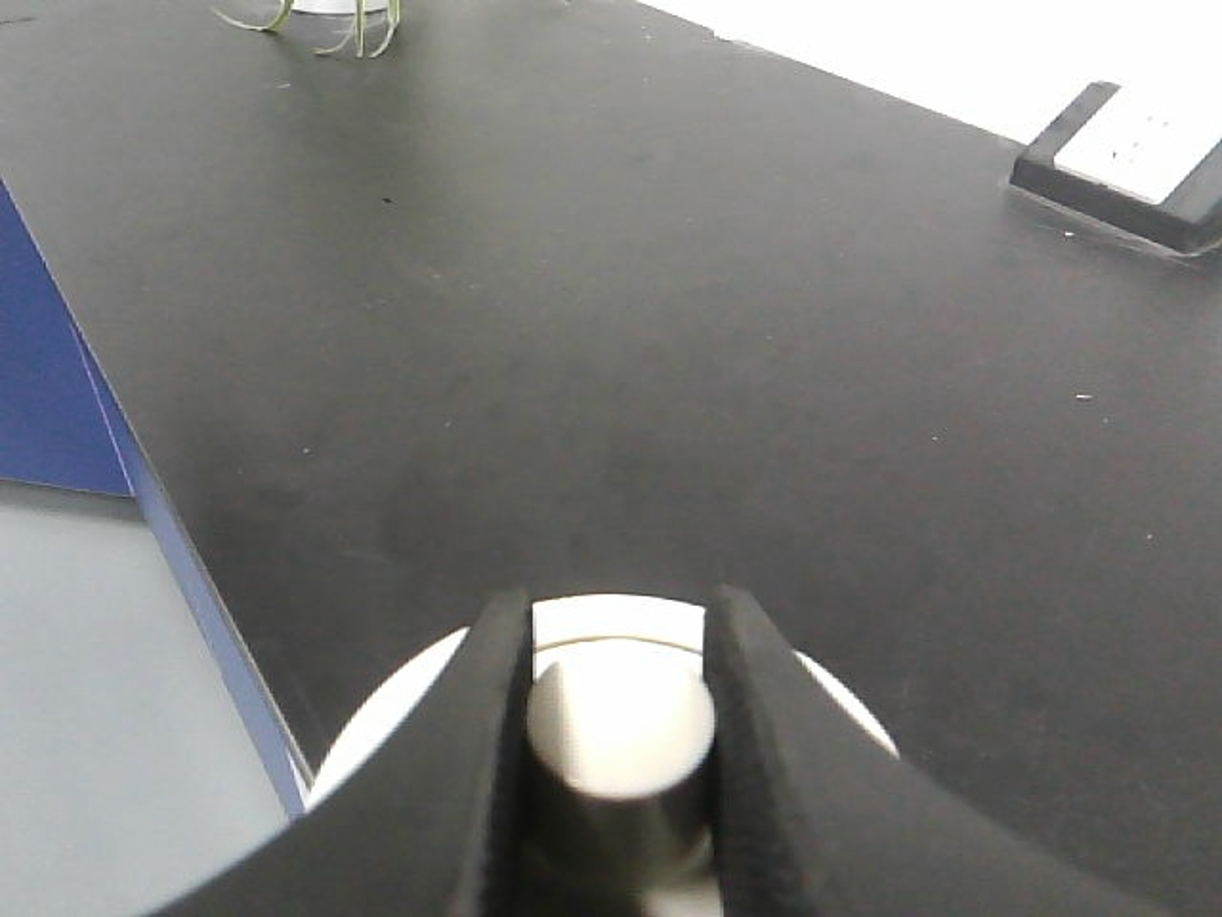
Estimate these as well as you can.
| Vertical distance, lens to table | 29.9 centimeters. |
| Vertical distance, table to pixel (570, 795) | 20.7 centimeters. |
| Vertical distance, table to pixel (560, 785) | 20.7 centimeters. |
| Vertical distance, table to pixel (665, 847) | 20.1 centimeters. |
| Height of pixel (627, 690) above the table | 20.6 centimeters. |
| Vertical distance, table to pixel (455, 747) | 22.4 centimeters. |
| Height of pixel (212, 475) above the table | 0.0 centimeters. |
